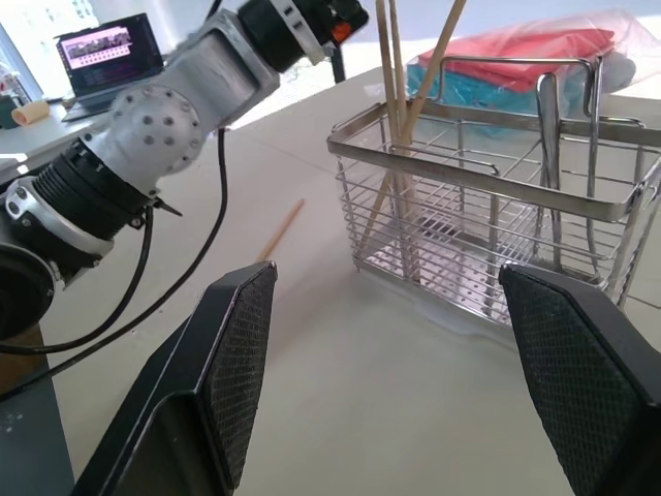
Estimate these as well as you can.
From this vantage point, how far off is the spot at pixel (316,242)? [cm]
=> roughly 45.6 centimetres
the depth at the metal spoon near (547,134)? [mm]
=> roughly 246 millimetres
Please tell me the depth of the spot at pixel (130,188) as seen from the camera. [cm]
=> roughly 26.0 centimetres
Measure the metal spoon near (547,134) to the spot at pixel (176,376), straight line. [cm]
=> roughly 25.9 centimetres
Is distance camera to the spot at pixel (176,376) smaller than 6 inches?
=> yes
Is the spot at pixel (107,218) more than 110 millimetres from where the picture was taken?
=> yes
